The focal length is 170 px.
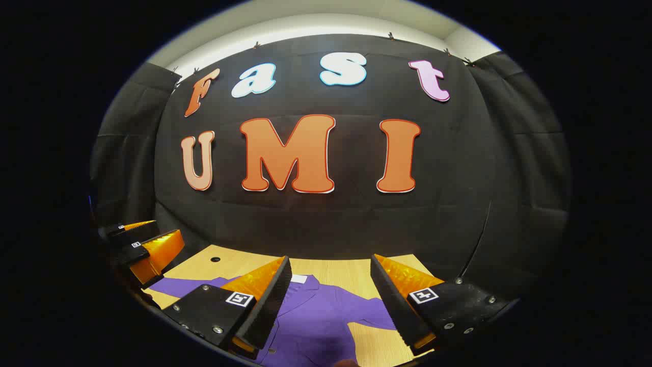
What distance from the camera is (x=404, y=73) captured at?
17.22 inches

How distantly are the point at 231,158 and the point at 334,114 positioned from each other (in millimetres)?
433

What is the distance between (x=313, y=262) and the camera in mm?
681

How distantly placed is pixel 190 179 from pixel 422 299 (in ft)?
2.991

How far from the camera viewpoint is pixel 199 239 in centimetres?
70.8

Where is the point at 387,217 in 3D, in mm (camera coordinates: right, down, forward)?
(242, 130, 620)

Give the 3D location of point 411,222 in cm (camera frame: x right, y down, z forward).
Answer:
(35.8, 16.4, 62.5)

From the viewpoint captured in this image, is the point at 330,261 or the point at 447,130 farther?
the point at 330,261

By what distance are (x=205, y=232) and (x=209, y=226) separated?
0.078 meters

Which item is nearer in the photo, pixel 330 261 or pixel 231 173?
pixel 231 173

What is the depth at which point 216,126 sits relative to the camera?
20.82 inches

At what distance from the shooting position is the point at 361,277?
556mm

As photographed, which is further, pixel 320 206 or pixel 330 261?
pixel 330 261

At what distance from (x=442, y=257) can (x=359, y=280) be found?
1.664 ft

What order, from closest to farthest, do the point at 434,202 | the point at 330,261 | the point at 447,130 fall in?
the point at 447,130 → the point at 434,202 → the point at 330,261

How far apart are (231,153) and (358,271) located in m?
0.750

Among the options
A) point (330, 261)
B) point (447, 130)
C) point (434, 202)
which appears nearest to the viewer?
point (447, 130)

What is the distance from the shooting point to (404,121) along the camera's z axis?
49.4 centimetres

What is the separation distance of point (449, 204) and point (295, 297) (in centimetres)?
74.0

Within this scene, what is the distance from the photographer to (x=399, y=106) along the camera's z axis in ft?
1.579

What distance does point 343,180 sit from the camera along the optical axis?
571 mm

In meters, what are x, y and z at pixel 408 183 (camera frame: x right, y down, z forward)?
(0.306, -0.021, 0.567)

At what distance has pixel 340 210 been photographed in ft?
2.010
